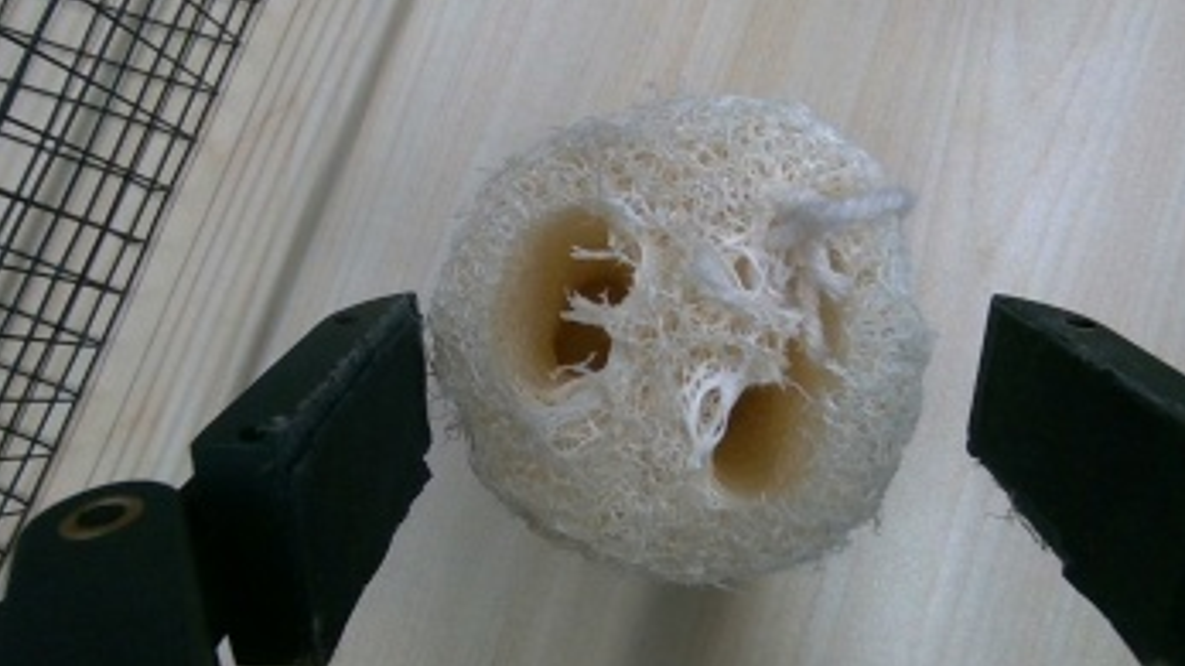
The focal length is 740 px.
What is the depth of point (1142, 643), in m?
0.07
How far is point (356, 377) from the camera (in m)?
0.08
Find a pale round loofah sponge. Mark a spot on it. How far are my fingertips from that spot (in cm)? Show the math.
Where the fingertips would meet: at (698, 339), depth ~ 11.4 cm
Pale round loofah sponge: at (677, 329), depth ~ 8.9 cm
Forward = object depth - fingertip depth = 8.9 - 11.4 = -2.5 cm
Right of the fingertips ~ -0.5 cm
Down from the fingertips ~ -0.3 cm
Straight-line distance = sqrt(forward**2 + right**2 + down**2) = sqrt((-2.5)**2 + (-0.5)**2 + (-0.3)**2) = 2.6 cm
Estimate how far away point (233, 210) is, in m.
0.18
